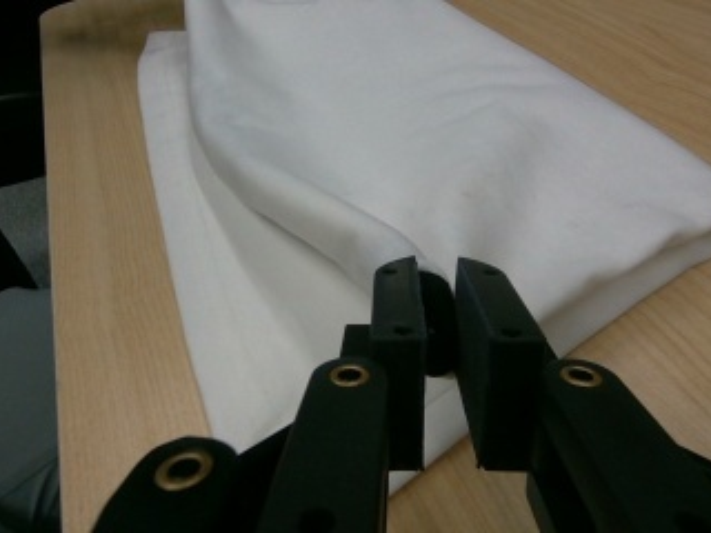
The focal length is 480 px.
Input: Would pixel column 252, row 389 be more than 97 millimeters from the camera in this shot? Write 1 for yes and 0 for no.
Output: 1
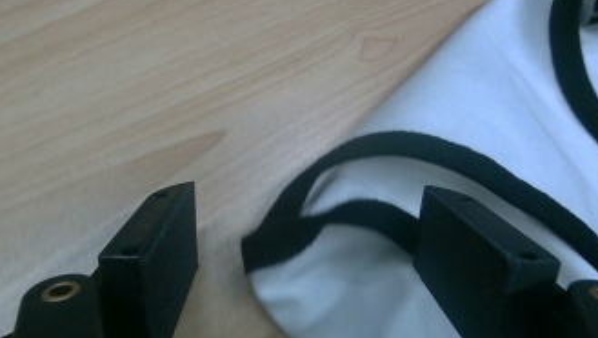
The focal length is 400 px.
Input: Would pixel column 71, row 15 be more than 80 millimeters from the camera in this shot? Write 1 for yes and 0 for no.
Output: 1
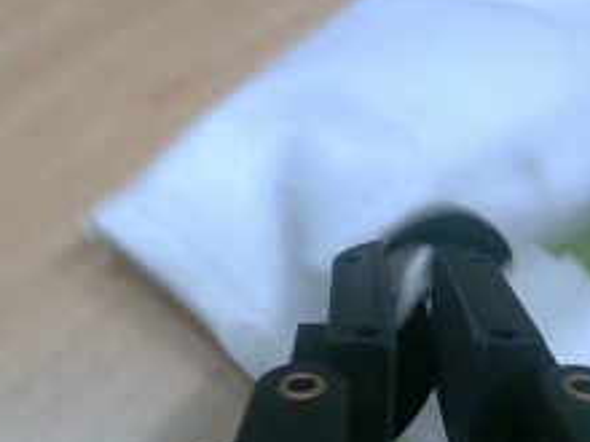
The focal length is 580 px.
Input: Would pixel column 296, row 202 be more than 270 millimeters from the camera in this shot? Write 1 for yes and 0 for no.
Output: 0
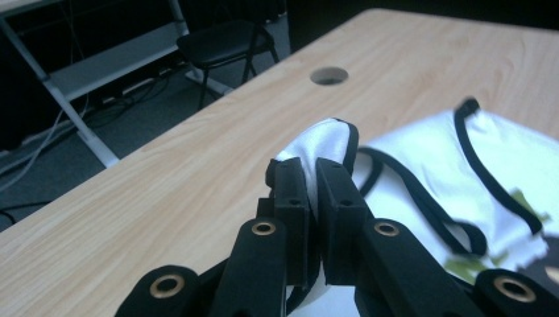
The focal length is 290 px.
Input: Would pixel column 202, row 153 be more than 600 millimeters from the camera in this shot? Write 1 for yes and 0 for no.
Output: 0
